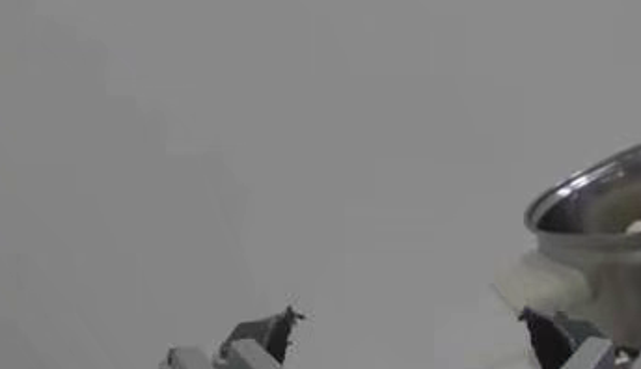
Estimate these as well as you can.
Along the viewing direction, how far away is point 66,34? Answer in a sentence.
Its depth is about 62.7 cm.

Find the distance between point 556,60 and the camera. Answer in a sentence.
I'd estimate 66.0 cm.

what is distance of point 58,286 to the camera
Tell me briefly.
64.9 cm from the camera.

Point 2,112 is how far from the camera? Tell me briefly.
Close to 63.0 cm.

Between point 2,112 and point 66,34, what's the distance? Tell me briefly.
approx 9.9 cm

